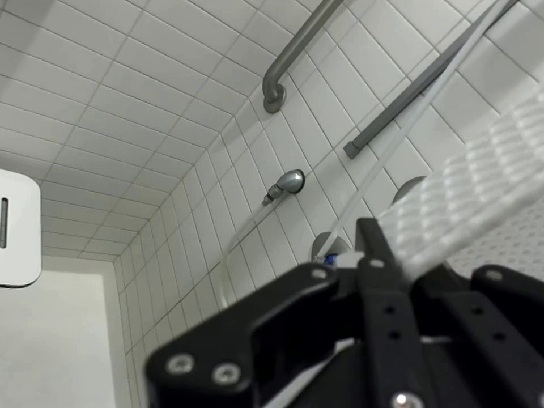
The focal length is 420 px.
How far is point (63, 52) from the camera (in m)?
1.035
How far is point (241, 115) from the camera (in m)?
1.329
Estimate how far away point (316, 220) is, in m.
1.006
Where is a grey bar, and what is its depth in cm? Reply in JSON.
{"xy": [352, 148], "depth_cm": 94.2}
